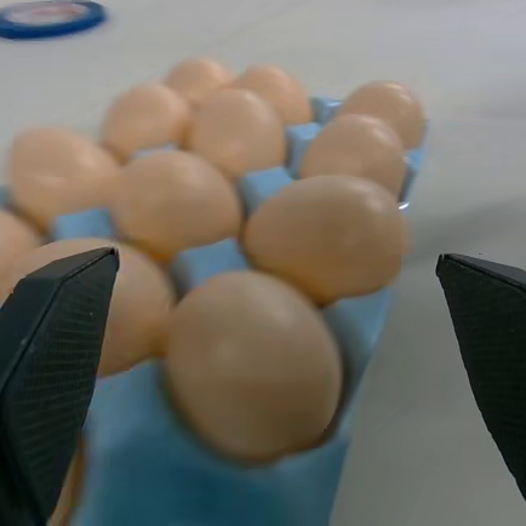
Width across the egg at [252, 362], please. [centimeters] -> Approximately 4.1 cm.
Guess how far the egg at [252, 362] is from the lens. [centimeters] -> Approximately 10.8 cm.
